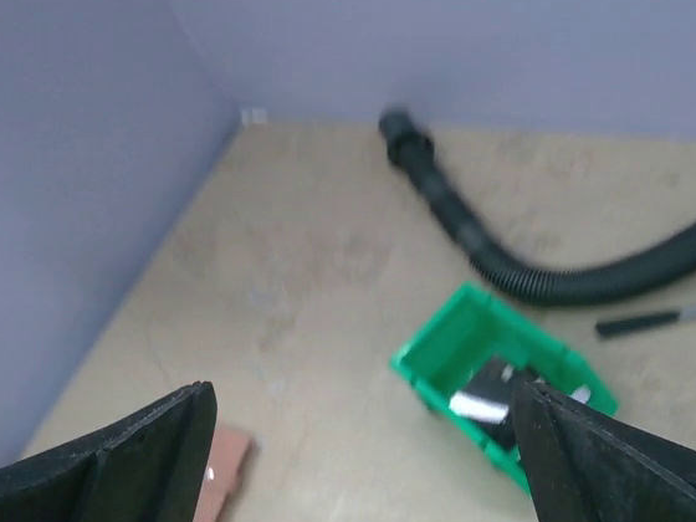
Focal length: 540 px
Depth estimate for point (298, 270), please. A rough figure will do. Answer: Depth: 748 mm.
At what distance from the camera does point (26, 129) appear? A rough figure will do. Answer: Roughly 716 mm.
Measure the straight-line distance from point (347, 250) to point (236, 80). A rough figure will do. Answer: My estimate is 413 mm.
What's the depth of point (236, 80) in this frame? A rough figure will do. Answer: I'd say 950 mm.
